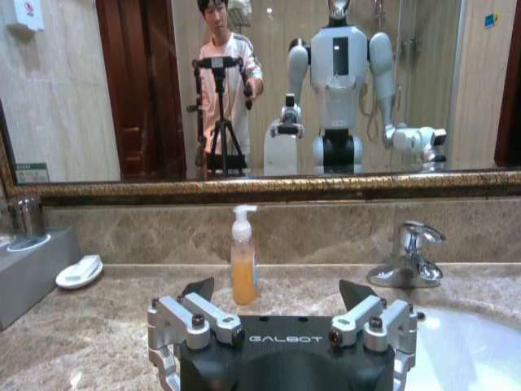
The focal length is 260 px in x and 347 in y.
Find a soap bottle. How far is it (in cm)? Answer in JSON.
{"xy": [242, 248], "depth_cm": 53.1}
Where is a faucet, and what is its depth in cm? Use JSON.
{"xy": [408, 269], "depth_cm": 51.8}
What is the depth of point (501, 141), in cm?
160.8
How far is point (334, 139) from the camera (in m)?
1.280
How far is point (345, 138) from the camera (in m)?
1.276
